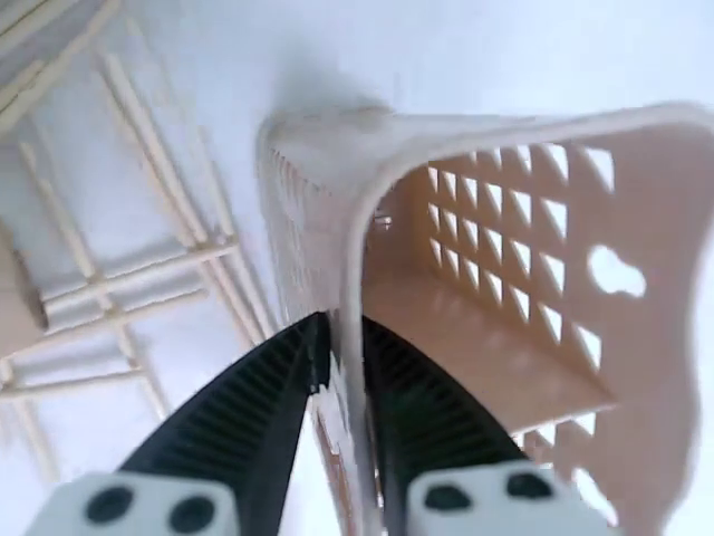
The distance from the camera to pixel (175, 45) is 21 cm.
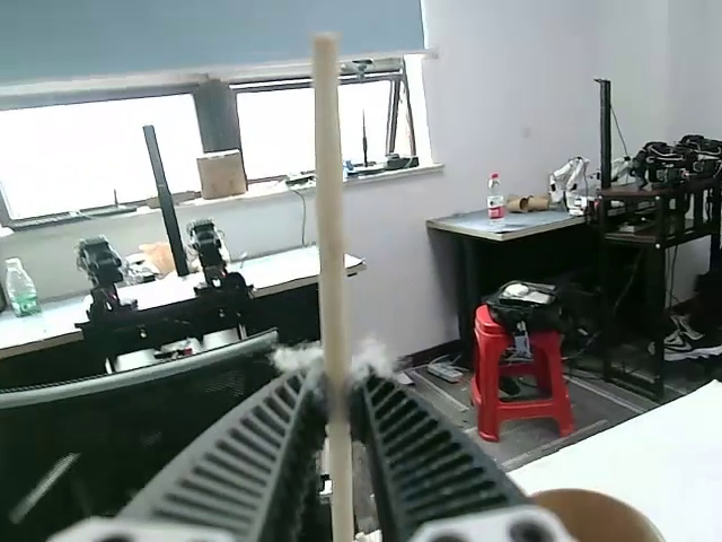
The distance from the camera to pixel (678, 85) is 280 cm.
